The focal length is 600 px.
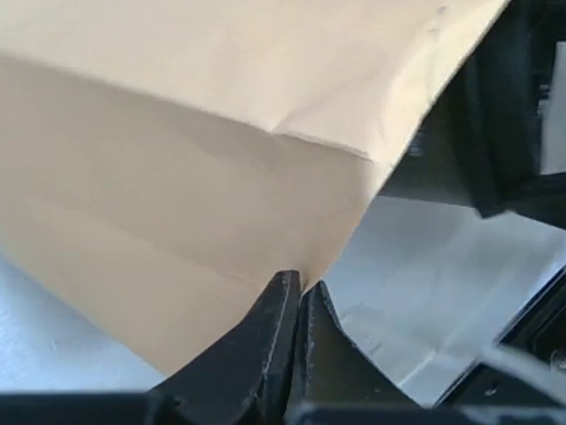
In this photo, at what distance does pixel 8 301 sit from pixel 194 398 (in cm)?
30.8

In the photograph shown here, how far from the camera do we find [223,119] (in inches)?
5.91

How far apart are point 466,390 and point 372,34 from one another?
394 millimetres

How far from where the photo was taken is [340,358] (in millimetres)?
91

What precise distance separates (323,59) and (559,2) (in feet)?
0.364

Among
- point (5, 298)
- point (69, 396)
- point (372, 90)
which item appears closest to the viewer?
point (69, 396)

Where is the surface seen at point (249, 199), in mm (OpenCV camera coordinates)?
(-8, -3, 153)

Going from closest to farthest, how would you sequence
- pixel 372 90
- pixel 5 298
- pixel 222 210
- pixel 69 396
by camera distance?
pixel 69 396
pixel 372 90
pixel 222 210
pixel 5 298

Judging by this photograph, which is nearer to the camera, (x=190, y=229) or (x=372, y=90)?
(x=372, y=90)

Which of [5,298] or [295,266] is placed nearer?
[295,266]

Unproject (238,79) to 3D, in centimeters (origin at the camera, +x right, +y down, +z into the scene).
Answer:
(-1.1, -3.4, 15.5)

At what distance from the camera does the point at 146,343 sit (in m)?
0.220

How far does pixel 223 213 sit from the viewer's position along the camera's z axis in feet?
0.530

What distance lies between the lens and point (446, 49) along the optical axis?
0.143 meters

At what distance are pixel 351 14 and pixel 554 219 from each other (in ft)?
0.301

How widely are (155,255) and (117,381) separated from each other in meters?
0.196

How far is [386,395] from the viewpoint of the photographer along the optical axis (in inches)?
3.02

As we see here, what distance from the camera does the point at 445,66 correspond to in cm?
14.3

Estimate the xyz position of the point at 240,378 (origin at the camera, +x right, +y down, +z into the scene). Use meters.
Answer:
(-0.006, 0.023, 0.084)

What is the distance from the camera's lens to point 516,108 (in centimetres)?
17.3

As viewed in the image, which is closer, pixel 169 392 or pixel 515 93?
pixel 169 392

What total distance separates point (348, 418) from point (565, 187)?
16.9cm

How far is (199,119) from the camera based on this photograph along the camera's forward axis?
0.156 meters
